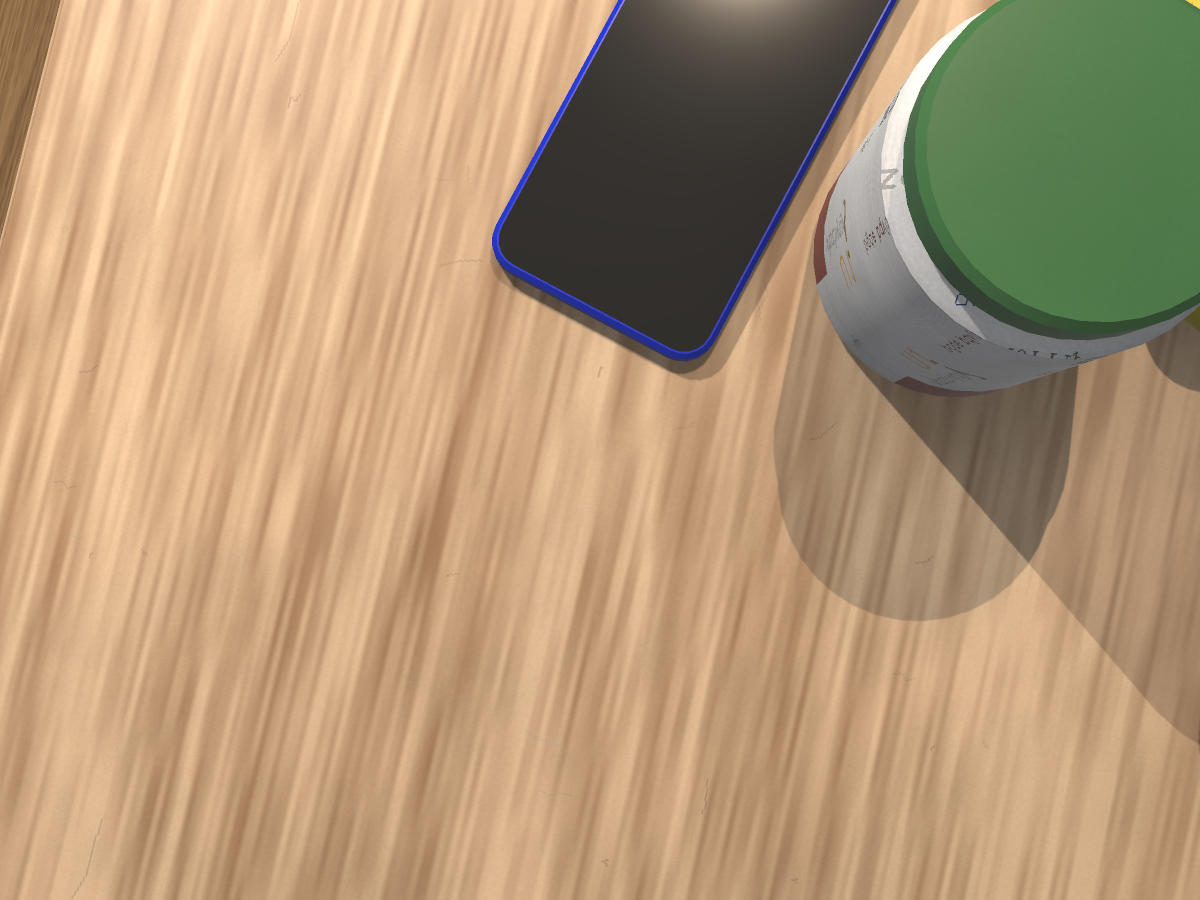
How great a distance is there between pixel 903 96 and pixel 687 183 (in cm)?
10.1

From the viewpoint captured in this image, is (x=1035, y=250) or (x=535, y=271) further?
(x=535, y=271)

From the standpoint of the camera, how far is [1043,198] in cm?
27.9

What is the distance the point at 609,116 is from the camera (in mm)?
392

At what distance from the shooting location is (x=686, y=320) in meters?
0.389

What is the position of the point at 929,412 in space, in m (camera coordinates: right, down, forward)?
(0.095, -0.011, 0.396)

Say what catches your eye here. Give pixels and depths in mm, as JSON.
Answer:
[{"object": "jar", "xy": [1022, 198], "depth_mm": 279}]

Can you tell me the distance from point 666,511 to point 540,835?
0.098 m

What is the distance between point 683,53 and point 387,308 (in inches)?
4.40

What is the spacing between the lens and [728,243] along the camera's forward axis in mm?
390

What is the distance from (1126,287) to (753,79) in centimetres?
15.0

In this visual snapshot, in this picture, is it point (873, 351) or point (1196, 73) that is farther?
point (873, 351)

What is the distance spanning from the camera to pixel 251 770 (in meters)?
0.391

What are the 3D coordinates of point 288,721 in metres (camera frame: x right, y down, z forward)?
(-0.089, 0.077, 0.392)

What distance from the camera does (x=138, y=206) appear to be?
0.399 meters

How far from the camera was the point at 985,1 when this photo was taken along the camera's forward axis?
1.320 ft

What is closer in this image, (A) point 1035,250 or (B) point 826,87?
(A) point 1035,250

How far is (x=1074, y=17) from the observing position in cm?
28.1
